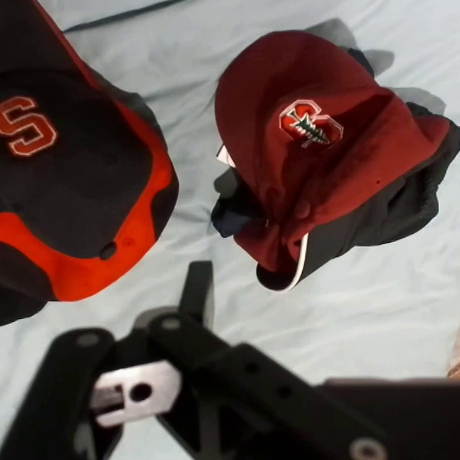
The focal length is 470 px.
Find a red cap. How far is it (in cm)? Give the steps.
Pixel: (324, 136)
Opposite edges: (230, 64), (362, 204)
Size in the image = √((362 - 230)² + (204 - 64)²) = 192 px
Real size ≈ 17.1 cm
Depth = focal length × real size / size in the image = 470 × 17.1 / 192 = 41.9 cm
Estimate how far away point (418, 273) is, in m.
0.667
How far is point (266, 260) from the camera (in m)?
0.413
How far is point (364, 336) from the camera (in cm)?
72.4
